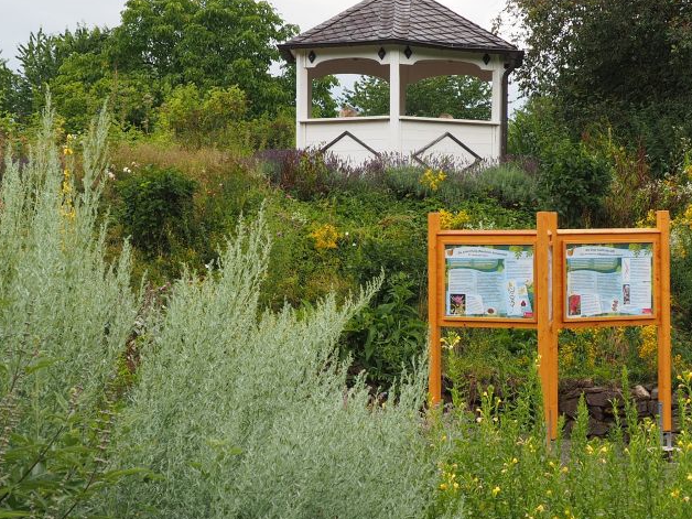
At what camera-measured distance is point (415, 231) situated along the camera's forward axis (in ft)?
46.2

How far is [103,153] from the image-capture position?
5233 millimetres

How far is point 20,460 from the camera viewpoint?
9.07ft

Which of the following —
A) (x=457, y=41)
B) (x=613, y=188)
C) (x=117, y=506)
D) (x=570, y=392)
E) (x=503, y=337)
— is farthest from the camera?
(x=457, y=41)

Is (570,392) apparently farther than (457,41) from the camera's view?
No

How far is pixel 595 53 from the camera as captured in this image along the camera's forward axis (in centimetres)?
2276

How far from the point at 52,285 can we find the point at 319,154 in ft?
46.4

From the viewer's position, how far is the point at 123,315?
4077 mm

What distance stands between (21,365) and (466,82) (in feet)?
142

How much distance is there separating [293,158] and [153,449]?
14.4 metres

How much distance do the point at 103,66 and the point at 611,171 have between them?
30.9m

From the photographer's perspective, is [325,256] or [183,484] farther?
[325,256]

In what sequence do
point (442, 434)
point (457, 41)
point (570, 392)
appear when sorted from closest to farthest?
point (442, 434) < point (570, 392) < point (457, 41)

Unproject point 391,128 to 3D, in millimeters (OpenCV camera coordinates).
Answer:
(705, -2011, 20319)

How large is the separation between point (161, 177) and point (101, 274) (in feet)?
31.1

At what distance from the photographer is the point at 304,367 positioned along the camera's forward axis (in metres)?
4.40

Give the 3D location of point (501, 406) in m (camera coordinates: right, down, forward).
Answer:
(0.82, 0.77, 6.84)

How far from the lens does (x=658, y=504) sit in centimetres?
501

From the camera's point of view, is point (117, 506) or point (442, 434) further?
point (442, 434)

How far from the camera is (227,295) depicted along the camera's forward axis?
421 cm

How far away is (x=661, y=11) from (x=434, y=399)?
15.3 m

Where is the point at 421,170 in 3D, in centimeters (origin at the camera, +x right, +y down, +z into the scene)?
(102, -120, 1776)

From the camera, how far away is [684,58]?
71.6ft
